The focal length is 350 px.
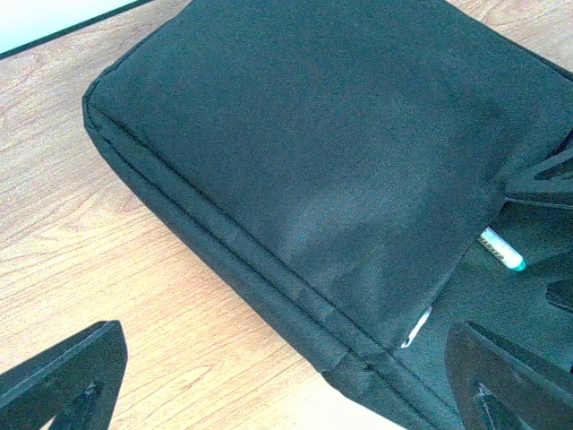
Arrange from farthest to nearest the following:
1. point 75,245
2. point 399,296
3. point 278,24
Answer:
point 75,245 → point 278,24 → point 399,296

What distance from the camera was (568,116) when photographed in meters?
0.23

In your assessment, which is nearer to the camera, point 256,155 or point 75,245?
point 256,155

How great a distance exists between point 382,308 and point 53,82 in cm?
38.8

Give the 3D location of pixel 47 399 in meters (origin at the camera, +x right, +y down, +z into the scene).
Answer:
(-0.044, 0.035, 0.066)

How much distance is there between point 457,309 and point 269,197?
0.15m

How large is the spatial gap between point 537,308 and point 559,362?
0.04 m

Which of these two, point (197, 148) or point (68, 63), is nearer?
point (197, 148)

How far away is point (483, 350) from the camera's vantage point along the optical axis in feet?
0.25

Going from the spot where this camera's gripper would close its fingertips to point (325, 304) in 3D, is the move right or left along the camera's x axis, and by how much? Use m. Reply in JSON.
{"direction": "right", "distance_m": 0.027}

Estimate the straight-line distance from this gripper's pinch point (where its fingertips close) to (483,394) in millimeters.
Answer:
49

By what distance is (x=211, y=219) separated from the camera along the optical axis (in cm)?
24.1

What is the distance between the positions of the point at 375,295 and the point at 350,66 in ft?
0.53

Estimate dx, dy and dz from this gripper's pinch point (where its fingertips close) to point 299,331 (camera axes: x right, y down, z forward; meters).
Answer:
(0.010, 0.043, 0.139)

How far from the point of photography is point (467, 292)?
9.70 inches

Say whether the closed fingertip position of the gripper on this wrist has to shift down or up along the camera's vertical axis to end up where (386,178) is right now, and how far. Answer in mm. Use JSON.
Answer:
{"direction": "up", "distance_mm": 59}

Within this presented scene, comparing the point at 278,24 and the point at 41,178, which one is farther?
the point at 41,178

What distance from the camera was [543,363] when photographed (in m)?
0.07

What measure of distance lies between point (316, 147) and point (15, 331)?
0.30m

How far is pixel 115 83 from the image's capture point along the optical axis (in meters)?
0.26

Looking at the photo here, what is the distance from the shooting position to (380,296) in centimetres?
22.3

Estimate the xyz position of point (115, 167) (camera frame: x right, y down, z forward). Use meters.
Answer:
(-0.125, -0.037, 0.258)

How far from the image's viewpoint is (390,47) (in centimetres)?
25.7

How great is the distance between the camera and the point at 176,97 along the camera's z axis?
25.4cm

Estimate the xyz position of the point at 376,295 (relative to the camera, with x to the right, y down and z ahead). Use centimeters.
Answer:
(6.0, 5.0, 22.4)

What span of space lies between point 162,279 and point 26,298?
0.12 m

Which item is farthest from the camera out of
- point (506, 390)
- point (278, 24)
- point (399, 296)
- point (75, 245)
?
point (75, 245)
